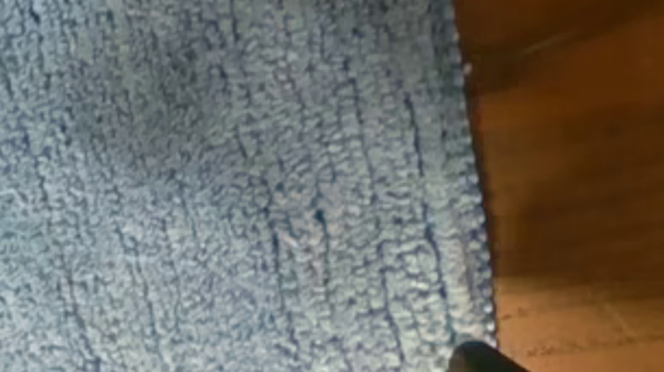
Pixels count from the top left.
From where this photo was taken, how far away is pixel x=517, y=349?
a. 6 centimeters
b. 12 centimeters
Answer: b
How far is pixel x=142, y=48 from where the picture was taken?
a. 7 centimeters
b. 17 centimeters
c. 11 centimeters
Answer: c
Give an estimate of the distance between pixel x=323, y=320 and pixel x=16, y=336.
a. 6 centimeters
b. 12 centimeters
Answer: a
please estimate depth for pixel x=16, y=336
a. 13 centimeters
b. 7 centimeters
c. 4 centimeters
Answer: a
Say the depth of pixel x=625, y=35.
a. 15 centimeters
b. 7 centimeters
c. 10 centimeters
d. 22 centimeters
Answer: c
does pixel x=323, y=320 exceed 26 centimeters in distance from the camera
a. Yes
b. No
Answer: b
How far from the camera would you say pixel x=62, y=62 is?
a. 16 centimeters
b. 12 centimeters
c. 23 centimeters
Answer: b
